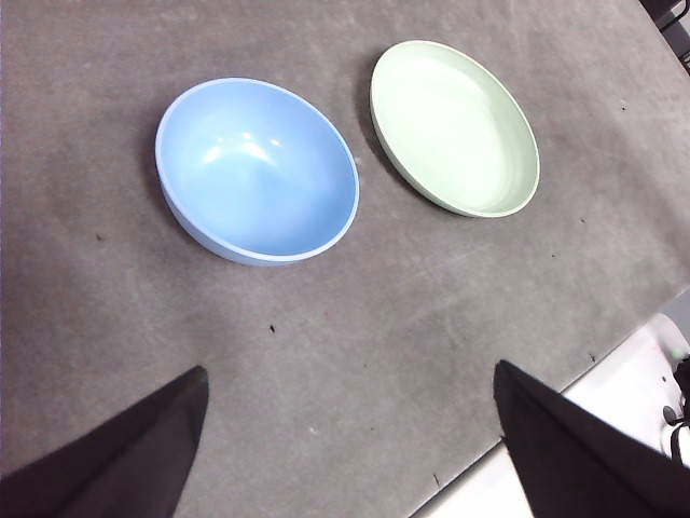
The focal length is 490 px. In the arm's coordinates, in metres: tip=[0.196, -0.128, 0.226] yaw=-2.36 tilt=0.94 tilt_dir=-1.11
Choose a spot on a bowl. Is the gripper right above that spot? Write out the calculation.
Bowl: at (256, 169)
Spot straight below the gripper: (213, 471)
Offset right in the image ~ -0.002 m
Offset up in the image ~ 0.210 m
Image right, in the arm's axes = (cos(yaw), sin(yaw)) = (cos(-2.36), sin(-2.36)) = (-0.710, -0.704)
Image up, in the arm's axes = (-sin(yaw), cos(yaw)) = (0.704, -0.710)
Move = offset right * image right + offset up * image up = -0.002 * (-0.710, -0.704) + 0.210 * (0.704, -0.710) = (0.149, -0.148) m
Goal = tip + move = (0.196, -0.128) + (0.149, -0.148) = (0.345, -0.276) m
Length of the move = sqrt(0.149**2 + (-0.148)**2) = 0.210 m
Lined up (within 0.02 m)? 0.210 >= 0.02, so no
